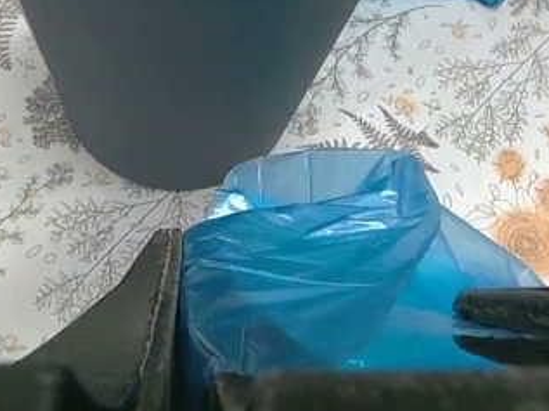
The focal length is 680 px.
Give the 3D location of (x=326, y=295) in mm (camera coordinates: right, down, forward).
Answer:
(10, 18, 143)

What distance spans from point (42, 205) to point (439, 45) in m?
0.304

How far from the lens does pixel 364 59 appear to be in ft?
1.622

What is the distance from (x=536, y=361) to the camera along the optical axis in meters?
0.123

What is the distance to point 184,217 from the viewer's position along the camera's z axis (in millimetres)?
436

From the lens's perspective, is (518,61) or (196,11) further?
(518,61)

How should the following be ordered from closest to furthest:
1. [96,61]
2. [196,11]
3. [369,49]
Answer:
1. [196,11]
2. [96,61]
3. [369,49]

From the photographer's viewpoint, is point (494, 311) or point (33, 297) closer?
point (494, 311)

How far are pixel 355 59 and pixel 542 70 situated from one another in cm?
13.8

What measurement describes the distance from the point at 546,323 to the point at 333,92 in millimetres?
374

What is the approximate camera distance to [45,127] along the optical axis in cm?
44.0

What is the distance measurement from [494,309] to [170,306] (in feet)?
0.204

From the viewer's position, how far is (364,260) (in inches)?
5.83

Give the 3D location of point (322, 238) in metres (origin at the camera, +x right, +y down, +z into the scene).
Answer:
(0.010, 0.007, 0.146)

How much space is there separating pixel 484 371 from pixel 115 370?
49mm

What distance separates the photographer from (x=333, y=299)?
0.471ft

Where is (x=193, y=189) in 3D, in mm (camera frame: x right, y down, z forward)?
(-53, -10, 439)

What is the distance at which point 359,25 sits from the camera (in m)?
0.504

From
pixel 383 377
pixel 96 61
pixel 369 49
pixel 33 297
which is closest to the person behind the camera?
pixel 383 377

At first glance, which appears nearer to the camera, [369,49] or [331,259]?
[331,259]

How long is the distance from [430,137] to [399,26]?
90mm

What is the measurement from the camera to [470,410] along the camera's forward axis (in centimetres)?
3.4

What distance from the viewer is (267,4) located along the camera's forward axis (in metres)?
0.229
